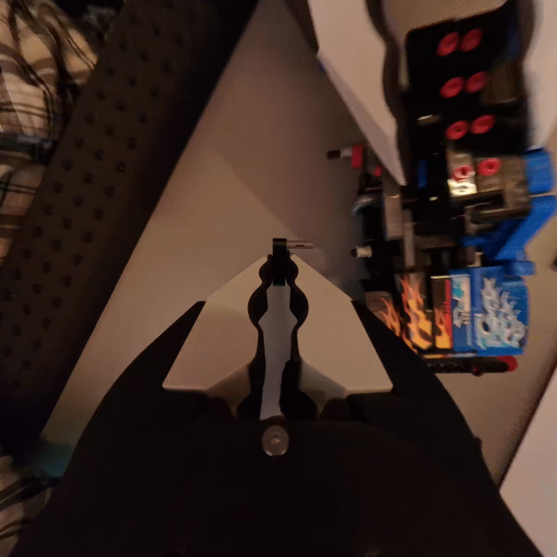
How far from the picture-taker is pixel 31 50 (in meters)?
0.183

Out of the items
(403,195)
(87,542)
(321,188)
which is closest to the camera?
(87,542)

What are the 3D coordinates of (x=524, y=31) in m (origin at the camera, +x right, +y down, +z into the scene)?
(0.073, -0.073, 0.069)

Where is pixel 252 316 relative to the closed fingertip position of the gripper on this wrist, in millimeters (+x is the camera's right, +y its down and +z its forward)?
(-10, 29, -64)

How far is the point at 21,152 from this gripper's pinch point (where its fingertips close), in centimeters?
23.2

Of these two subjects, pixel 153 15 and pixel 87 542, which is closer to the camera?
pixel 87 542

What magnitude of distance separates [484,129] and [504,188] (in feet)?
0.074

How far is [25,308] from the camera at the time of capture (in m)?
0.211

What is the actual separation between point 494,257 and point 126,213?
249 millimetres

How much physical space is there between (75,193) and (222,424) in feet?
0.802

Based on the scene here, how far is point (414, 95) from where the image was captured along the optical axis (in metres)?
0.097

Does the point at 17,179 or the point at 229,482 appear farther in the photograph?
the point at 17,179

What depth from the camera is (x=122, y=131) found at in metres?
0.193

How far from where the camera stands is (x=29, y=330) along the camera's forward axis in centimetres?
21.0

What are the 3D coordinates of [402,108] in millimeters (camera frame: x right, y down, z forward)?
(52, -71, 98)

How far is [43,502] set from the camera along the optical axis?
6.94 inches

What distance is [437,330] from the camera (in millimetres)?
115

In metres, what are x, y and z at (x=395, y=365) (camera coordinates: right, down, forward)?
(0.035, 0.026, 0.070)

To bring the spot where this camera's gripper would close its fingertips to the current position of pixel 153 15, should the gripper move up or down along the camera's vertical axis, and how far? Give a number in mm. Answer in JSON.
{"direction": "up", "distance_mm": 197}

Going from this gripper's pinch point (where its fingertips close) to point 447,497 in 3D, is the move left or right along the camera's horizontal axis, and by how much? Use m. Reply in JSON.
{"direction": "right", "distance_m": 0.030}

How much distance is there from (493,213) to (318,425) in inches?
3.93

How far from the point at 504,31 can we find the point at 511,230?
0.235ft

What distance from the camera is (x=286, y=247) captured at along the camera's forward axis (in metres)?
0.143

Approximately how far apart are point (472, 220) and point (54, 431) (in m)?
0.373

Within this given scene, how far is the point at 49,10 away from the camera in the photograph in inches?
8.04

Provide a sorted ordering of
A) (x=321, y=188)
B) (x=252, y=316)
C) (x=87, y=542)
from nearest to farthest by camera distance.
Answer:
(x=87, y=542) → (x=252, y=316) → (x=321, y=188)

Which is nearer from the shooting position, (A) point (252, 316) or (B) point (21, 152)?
(A) point (252, 316)
